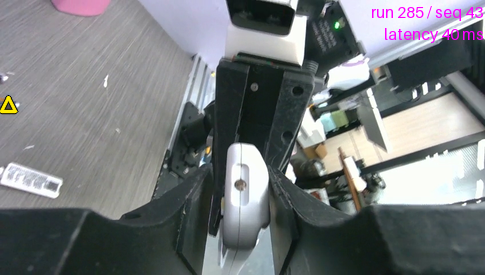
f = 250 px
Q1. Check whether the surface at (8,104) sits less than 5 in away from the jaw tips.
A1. No.

